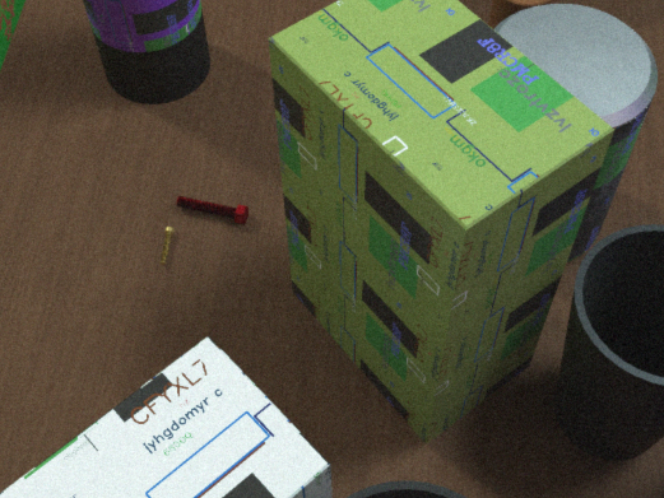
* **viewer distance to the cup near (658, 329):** 41 cm
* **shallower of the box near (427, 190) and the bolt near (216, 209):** The box
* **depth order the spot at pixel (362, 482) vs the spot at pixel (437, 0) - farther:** The spot at pixel (362, 482)
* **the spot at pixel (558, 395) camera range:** 41 cm
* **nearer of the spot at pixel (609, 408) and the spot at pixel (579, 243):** The spot at pixel (609, 408)
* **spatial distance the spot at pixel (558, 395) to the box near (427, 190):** 16 cm
